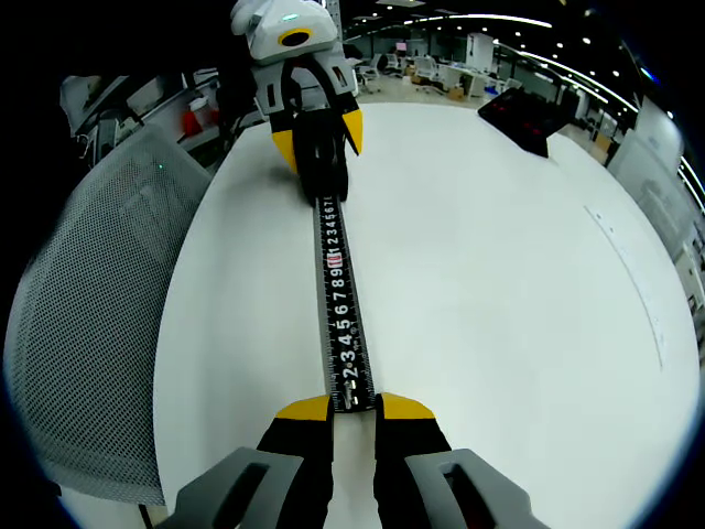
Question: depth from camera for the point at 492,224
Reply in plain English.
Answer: The scene depth at the point at 492,224 is 18.7 centimetres.

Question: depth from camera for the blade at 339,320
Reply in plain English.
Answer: The scene depth at the blade at 339,320 is 14.4 centimetres.

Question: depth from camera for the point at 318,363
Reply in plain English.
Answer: The scene depth at the point at 318,363 is 13.4 centimetres.

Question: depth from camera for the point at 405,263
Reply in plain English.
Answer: The scene depth at the point at 405,263 is 16.9 centimetres.

